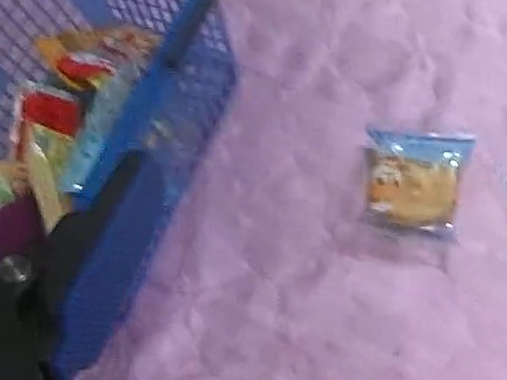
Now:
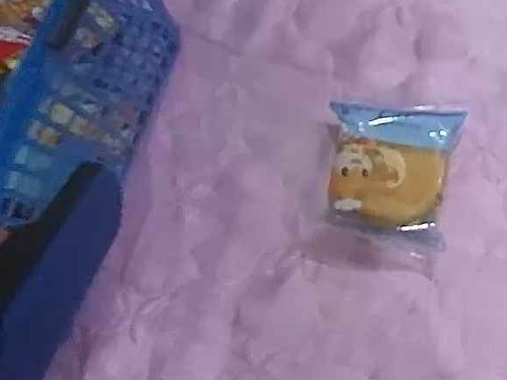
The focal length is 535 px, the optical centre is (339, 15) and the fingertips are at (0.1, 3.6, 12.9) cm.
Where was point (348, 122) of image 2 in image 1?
[382, 144]
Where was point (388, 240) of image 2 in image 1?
[412, 238]
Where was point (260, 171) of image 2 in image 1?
[305, 183]
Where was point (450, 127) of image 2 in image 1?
[462, 151]
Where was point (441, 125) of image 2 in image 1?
[455, 149]
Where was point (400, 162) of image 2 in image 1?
[423, 175]
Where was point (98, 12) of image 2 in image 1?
[190, 45]
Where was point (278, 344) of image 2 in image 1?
[316, 327]
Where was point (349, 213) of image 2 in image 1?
[382, 214]
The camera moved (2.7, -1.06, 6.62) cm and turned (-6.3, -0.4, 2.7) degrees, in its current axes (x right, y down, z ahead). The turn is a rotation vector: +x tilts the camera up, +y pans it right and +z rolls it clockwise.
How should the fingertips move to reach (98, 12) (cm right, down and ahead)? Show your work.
In image 1: (190, 45)
Lens distortion: too large to triangulate
Estimated depth ≈ 21.5 cm
Right of the camera ≈ -10.4 cm
Down from the camera ≈ -0.1 cm
Offset = (right, down, depth) - fingertips = (-10.4, -0.1, 21.5) - (0.1, 3.6, 12.9) = (-10.5, -3.7, 8.6) cm
Is that point where the fingertips would close? no
